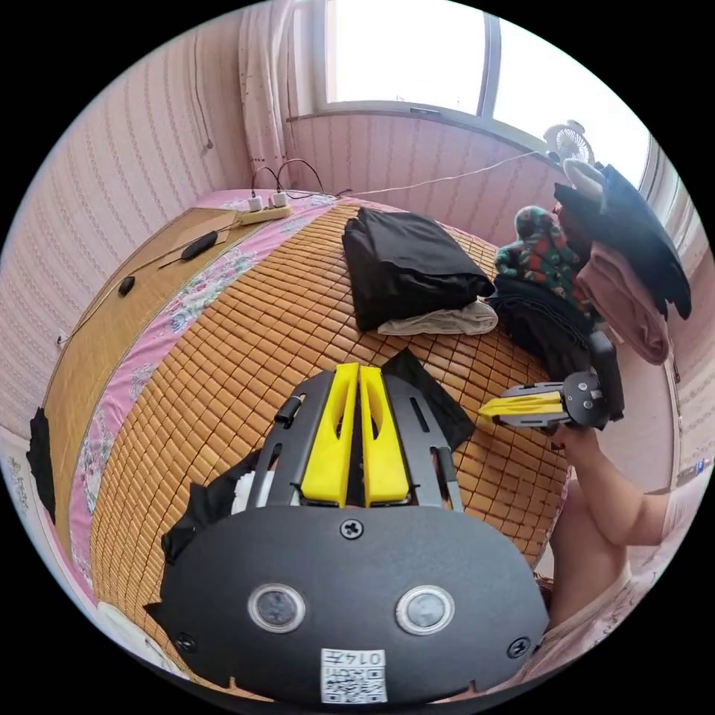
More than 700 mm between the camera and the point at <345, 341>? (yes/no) no
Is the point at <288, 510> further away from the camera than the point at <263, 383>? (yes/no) no
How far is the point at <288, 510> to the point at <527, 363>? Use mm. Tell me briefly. Best guess: 545 mm.
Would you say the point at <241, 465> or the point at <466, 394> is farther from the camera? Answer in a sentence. The farther one is the point at <466, 394>.
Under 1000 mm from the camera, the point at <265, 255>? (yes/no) yes
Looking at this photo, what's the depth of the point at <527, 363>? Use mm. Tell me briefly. About 399 mm.
